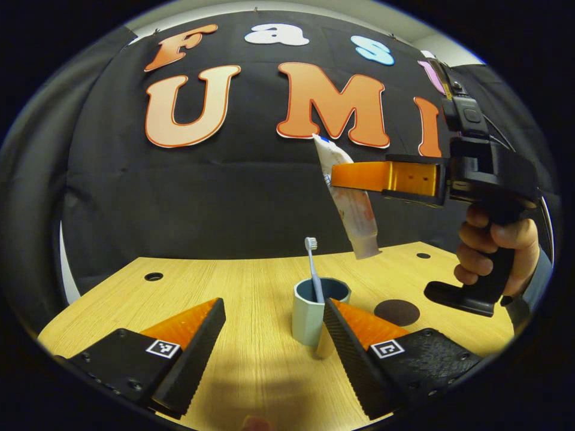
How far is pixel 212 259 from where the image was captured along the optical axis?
59.4 cm

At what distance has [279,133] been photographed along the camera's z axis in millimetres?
516

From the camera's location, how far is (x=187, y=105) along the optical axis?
434mm

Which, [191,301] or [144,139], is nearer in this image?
[191,301]

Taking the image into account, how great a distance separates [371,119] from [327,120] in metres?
0.178

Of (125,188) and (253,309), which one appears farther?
(125,188)

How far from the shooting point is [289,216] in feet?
1.969

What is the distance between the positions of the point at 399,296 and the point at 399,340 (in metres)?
0.391

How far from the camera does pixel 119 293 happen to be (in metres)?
0.306

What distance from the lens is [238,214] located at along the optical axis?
56.7cm

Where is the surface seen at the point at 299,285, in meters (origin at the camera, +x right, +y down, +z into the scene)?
(0.021, 0.125, 0.283)

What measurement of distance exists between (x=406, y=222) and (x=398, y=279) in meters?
0.372

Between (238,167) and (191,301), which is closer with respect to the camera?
(191,301)

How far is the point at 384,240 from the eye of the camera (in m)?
0.711

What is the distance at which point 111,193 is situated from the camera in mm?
450

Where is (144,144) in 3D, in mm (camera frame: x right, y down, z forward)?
(-445, -261, 441)

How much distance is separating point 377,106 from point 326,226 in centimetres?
54.3

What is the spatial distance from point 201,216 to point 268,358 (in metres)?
0.478

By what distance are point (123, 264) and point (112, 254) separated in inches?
2.66

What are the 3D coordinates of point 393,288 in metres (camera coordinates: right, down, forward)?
(0.274, 0.207, 0.405)

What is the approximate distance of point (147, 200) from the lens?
0.493m
